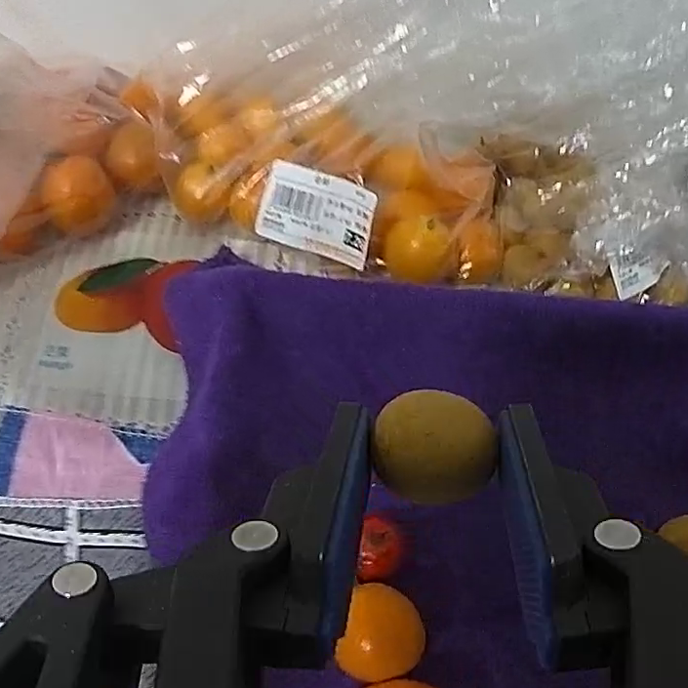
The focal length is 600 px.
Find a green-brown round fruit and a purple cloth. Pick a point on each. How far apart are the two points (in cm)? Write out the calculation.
Green-brown round fruit: at (435, 444), depth ≈ 11.0 cm
Purple cloth: at (638, 374), depth ≈ 26.8 cm
Offset across the image ≈ 9.8 cm
Depth offset = 26.8 - 11.0 = 15.8 cm
Straight-line distance = √(offset across the image² + depth offset²) = √(9.8² + 15.8²) = 18.6 cm
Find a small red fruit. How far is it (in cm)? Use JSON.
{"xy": [382, 546], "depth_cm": 18.2}
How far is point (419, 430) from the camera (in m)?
0.111
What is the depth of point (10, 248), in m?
0.234
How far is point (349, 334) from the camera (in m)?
0.230
